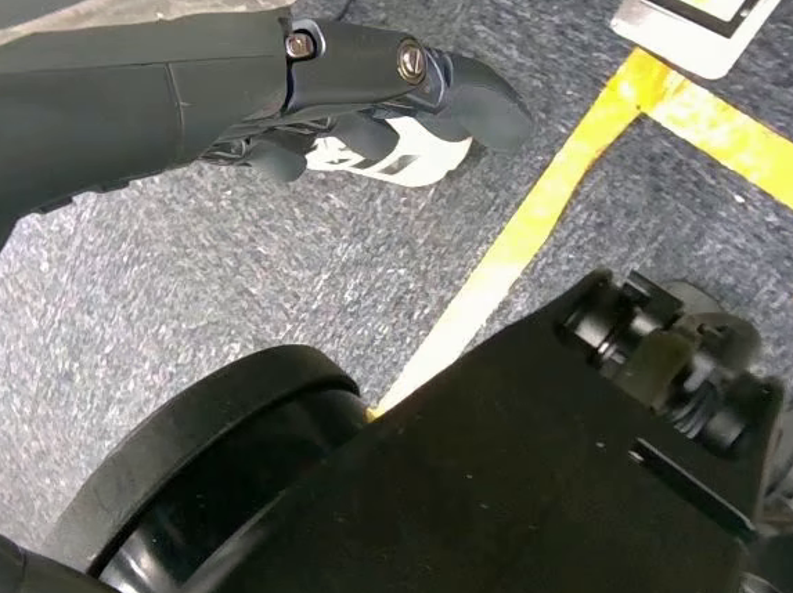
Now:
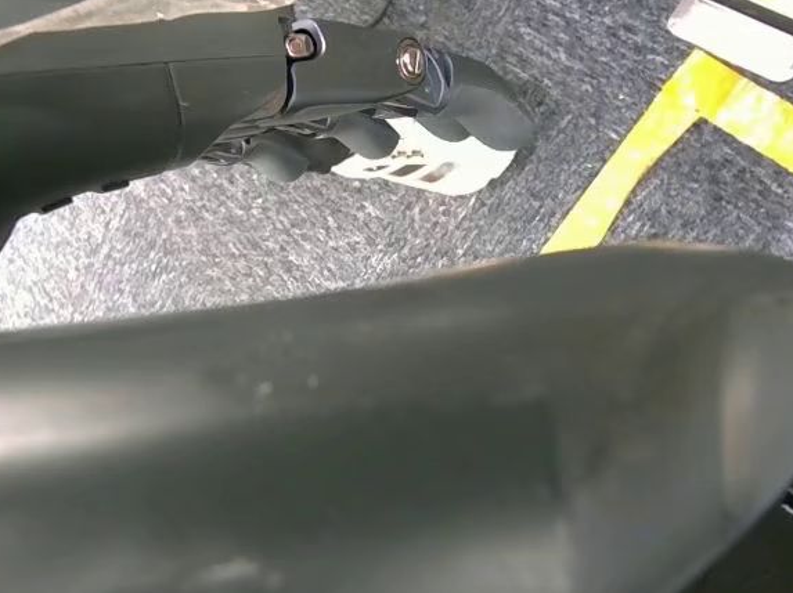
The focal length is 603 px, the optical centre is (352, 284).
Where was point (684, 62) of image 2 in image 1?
[626, 60]
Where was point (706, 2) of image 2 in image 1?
[646, 3]
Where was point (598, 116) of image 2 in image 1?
[548, 111]
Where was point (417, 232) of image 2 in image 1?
[379, 223]
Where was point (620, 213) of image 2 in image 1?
[569, 203]
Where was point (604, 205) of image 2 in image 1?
[554, 195]
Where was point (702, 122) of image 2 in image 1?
[643, 117]
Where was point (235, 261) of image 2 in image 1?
[206, 252]
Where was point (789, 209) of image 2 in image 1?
[721, 199]
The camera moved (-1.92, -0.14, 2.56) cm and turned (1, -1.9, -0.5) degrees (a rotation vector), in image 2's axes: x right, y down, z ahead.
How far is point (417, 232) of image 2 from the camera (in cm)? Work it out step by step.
Same point in image 1: (379, 223)
Lens distortion: small
With the camera's turn undone = (379, 223) rotated by (-1, 1.9, 0.5) degrees = (400, 234)
Parallax in x = 400 - 417 = -17 px
Pixels from centre = 400 - 352 = 48 px
Depth = (focal length * move right - pixels from centre * move ahead) / parallax = (603 * (-1.92) - 48 * 2.56) / (-17) = (-1157.76 - 122.88) / (-17) = -1280.64 / (-17) = 75.3 cm
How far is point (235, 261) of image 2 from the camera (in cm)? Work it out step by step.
Same point in image 1: (206, 252)
Lens distortion: small
With the camera's turn undone = (206, 252) rotated by (-1, 1.9, 0.5) degrees = (227, 262)
Parallax in x = 227 - 235 = -8 px, too small to triangulate
Depth ≈ 93.7 cm
